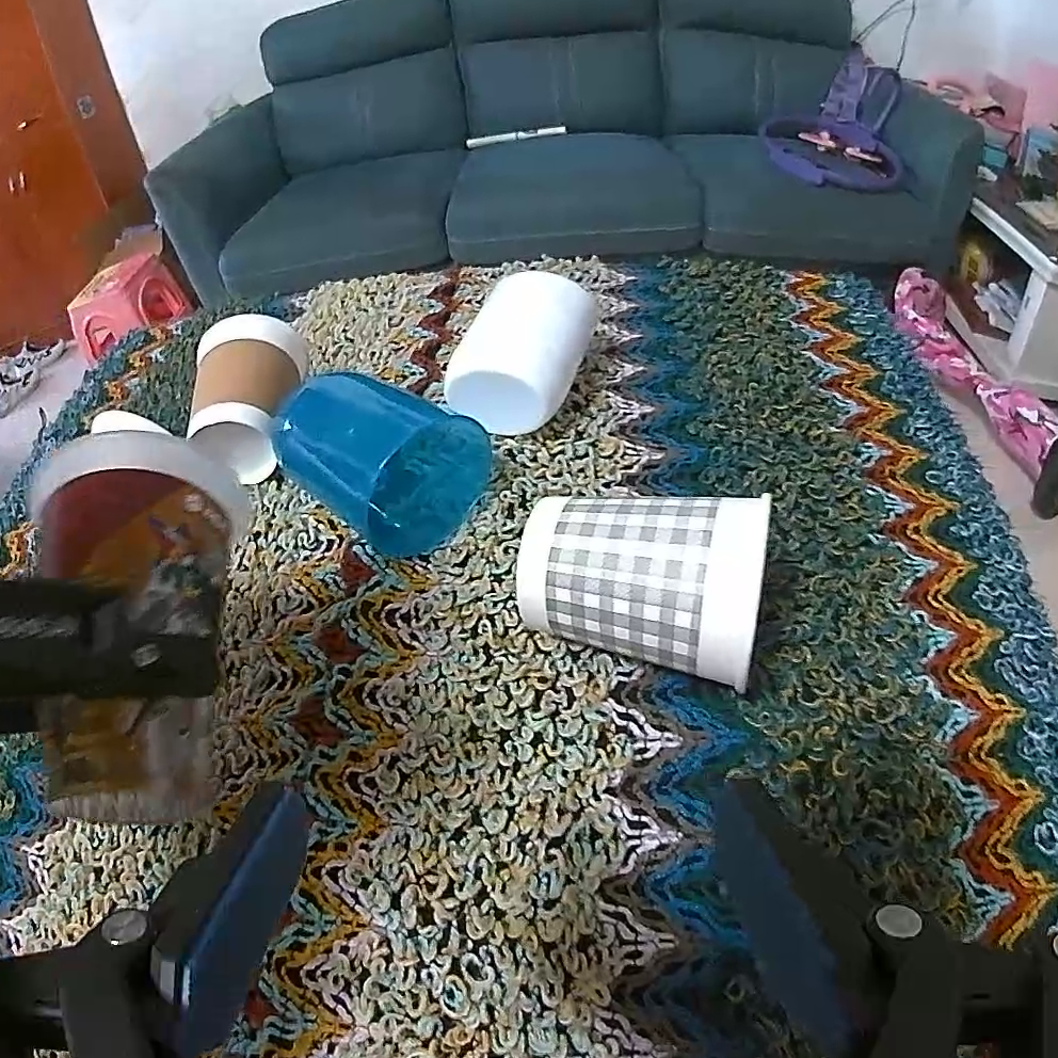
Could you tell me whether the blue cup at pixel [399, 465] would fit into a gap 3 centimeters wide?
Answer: no
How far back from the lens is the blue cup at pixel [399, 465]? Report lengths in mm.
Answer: 259 millimeters
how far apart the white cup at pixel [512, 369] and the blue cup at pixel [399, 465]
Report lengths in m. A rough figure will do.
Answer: 0.08 meters
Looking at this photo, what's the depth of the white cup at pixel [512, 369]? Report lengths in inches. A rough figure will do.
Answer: 12 inches
